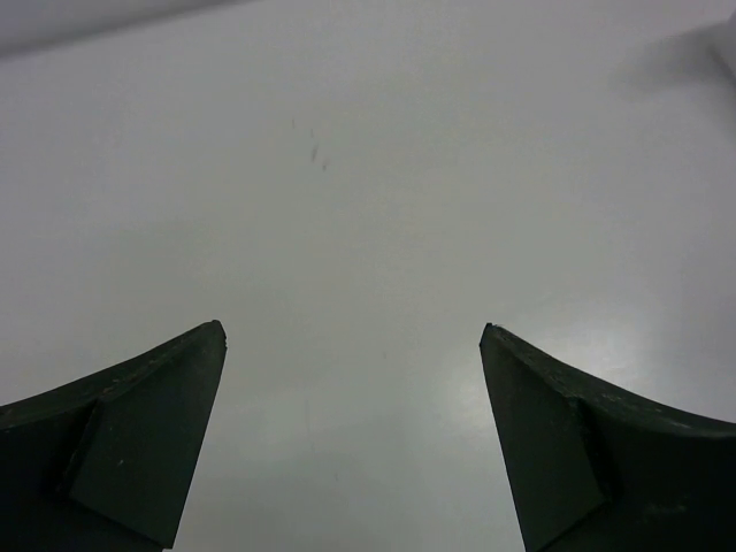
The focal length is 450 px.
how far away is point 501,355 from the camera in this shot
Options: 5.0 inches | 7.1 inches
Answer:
5.0 inches
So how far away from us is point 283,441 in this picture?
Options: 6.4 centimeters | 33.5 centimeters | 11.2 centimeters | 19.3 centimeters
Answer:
33.5 centimeters
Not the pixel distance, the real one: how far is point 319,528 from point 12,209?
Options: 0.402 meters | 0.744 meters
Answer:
0.402 meters
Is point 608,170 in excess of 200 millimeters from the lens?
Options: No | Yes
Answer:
Yes
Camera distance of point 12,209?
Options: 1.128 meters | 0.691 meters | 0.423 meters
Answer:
0.423 meters
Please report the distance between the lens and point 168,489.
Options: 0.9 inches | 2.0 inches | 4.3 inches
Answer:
4.3 inches
